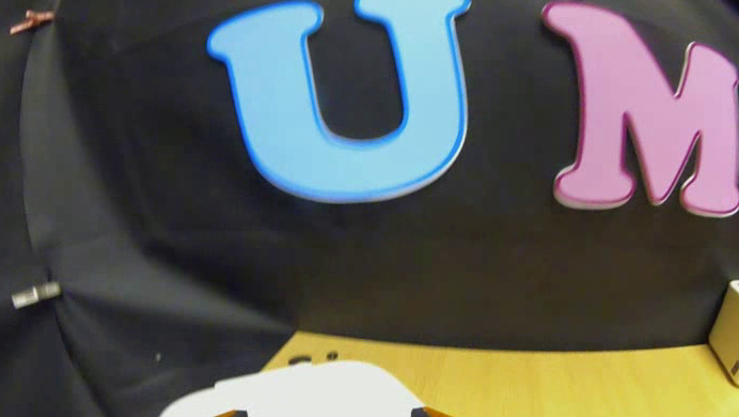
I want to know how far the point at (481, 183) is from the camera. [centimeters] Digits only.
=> 41.0
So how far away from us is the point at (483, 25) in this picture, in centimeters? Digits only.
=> 32.5
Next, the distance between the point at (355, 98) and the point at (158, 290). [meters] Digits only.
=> 0.560
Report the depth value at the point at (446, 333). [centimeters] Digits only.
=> 54.1
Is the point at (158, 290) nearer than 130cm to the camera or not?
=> yes
